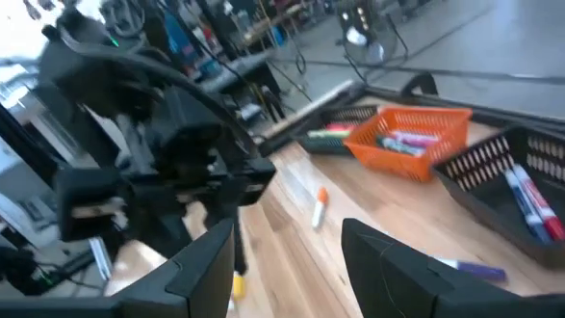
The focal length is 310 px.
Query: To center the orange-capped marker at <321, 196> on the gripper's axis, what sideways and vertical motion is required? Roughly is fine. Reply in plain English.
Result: The alignment correction needed for the orange-capped marker at <321, 196> in the gripper's own frame is 9 cm right and 16 cm down.
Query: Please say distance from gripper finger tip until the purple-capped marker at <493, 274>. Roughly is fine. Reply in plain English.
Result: The distance separating the purple-capped marker at <493, 274> from the fingertips is 27 cm.
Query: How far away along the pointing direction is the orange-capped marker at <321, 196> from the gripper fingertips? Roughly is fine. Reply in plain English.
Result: Along where the gripper points, the separation between its tips and the orange-capped marker at <321, 196> is 37 cm.
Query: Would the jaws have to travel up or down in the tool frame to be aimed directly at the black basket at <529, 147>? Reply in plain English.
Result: In the gripper frame, pointing straight at the black basket at <529, 147> requires the gripper to move down.
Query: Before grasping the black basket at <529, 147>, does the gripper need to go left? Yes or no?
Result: No.
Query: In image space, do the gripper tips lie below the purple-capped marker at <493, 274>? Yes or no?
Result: No.
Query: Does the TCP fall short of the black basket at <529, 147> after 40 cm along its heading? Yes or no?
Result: No.
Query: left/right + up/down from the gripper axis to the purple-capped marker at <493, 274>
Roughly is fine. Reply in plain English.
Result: The alignment correction needed for the purple-capped marker at <493, 274> in gripper coordinates is 20 cm right and 13 cm down.
